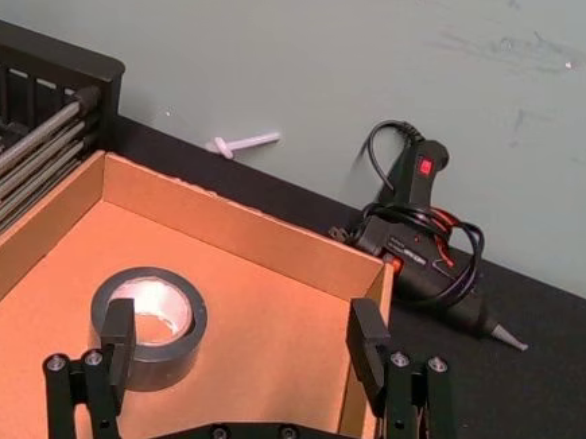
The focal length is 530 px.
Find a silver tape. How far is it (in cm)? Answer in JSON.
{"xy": [165, 296], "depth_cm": 28.9}
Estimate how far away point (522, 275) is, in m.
0.387
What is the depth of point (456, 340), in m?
0.325
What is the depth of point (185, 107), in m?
0.451
